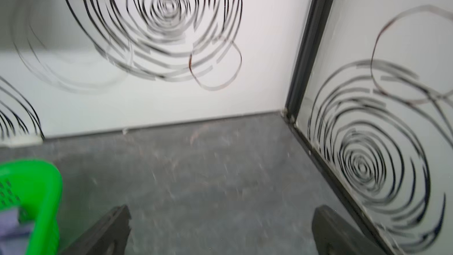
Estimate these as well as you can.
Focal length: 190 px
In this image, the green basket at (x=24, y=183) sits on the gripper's left.
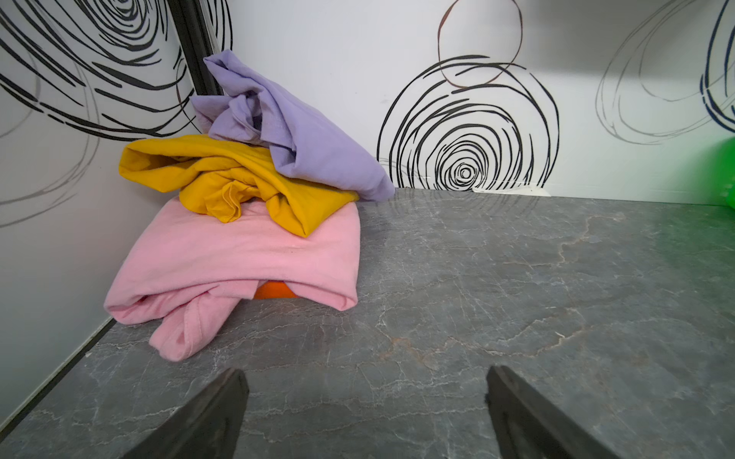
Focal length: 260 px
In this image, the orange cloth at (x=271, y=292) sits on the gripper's left.
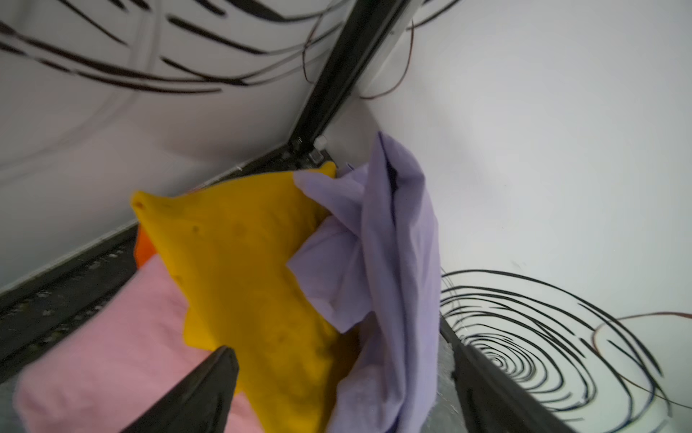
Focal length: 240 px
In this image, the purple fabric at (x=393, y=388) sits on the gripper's right.
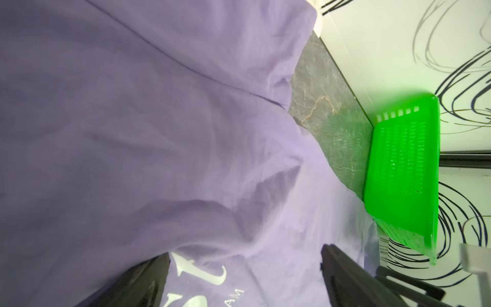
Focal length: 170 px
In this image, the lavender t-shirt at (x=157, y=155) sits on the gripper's left.
